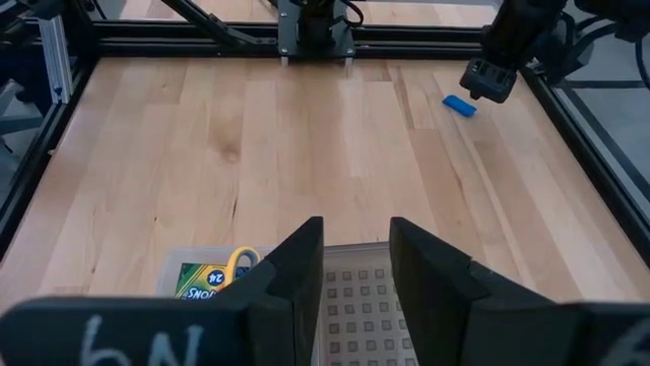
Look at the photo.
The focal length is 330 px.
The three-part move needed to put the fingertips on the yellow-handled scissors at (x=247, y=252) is 88mm left, 125mm down and 184mm forward.
